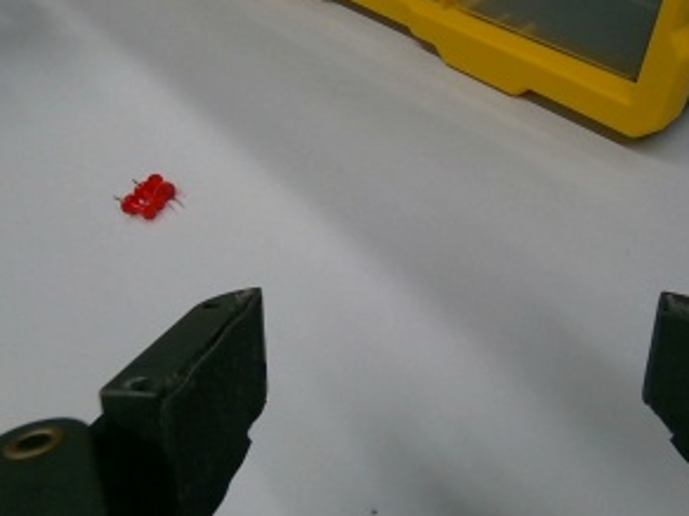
The camera sees the pins at a depth of 23cm.
The estimated depth of the organizer from the camera is 24cm.
